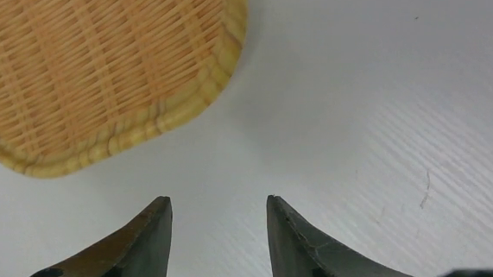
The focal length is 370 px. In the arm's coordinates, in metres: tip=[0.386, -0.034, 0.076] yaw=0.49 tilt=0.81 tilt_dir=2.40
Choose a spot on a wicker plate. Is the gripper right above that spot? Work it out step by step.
Wicker plate: pixel (87, 39)
Where the gripper would land: (257, 175)
Error right in the picture: about -0.102 m
Error up in the picture: about 0.078 m
Picture right, in the arm's axes = (cos(yaw), sin(yaw)) = (cos(0.49), sin(0.49)) = (0.882, 0.471)
Picture up, in the arm's axes = (-sin(yaw), cos(yaw)) = (-0.471, 0.882)
Move = error right * picture right + error up * picture up = -0.102 * (0.882, 0.471) + 0.078 * (-0.471, 0.882) = (-0.127, 0.021) m
New position = tip + move = (0.386, -0.034) + (-0.127, 0.021) = (0.259, -0.013) m
Length of the move = sqrt((-0.127)^2 + 0.021^2) = 0.129 m
Lined up (within 0.02 m)? 0.129 >= 0.02, so no
